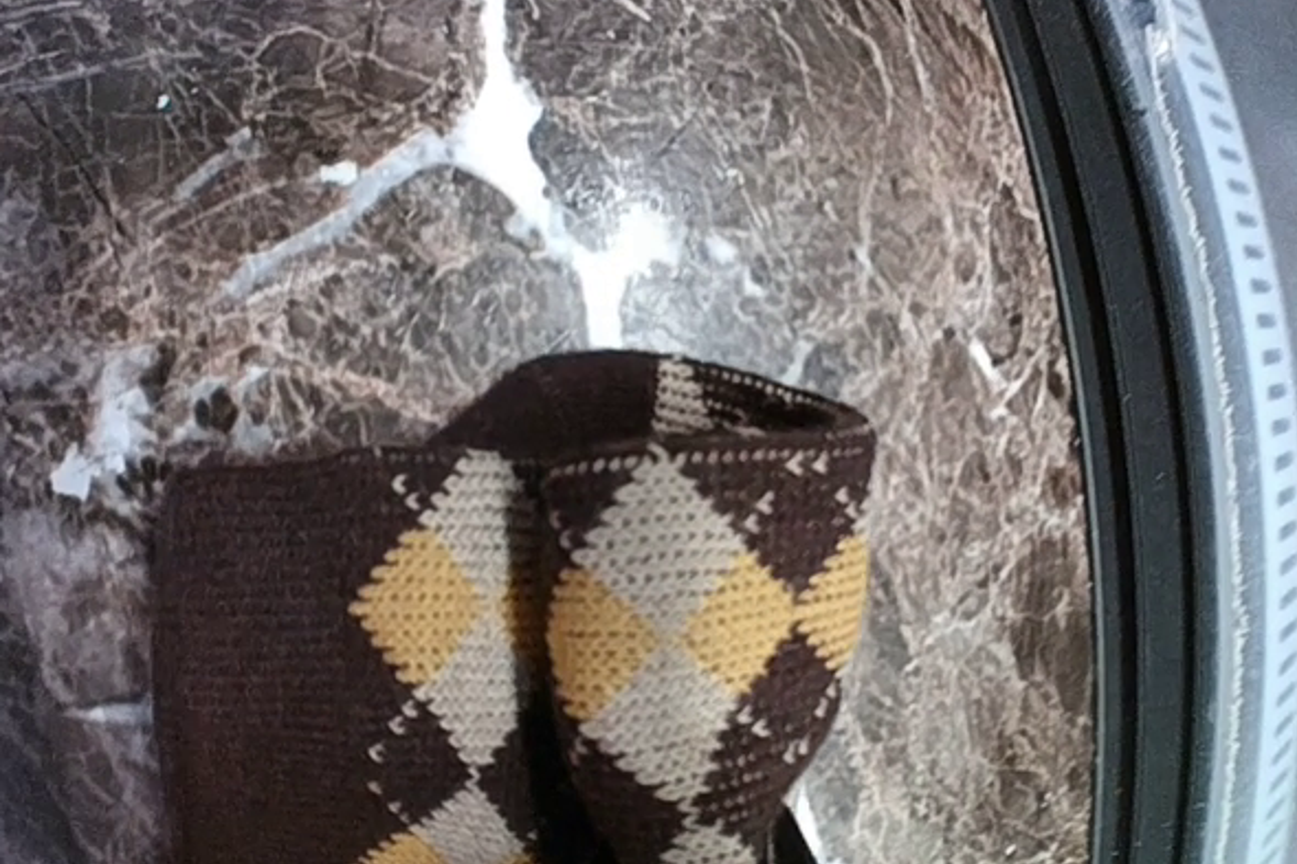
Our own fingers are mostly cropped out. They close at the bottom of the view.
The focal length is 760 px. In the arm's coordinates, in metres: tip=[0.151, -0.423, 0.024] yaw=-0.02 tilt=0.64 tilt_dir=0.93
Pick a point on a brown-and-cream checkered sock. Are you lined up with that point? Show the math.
Brown-and-cream checkered sock: at (535, 643)
Where the gripper would land if it went straight down: (701, 829)
Error right in the picture ≈ -0.023 m
Error up in the picture ≈ 0.029 m
Picture right, in the arm's axes = (cos(yaw), sin(yaw)) = (cos(-0.02), sin(-0.02)) = (1.000, -0.020)
Picture up, in the arm's axes = (-sin(yaw), cos(yaw)) = (0.020, 1.000)
Move = error right × picture right + error up × picture up = -0.023 × (1.000, -0.020) + 0.029 × (0.020, 1.000) = (-0.022, 0.029) m
Goal = tip + move = (0.151, -0.423) + (-0.022, 0.029) = (0.129, -0.394) m
Distance to move = √((-0.022)² + 0.029²) = 0.036 m
Lined up (within 0.02 m)? 0.036 ≥ 0.02, so no
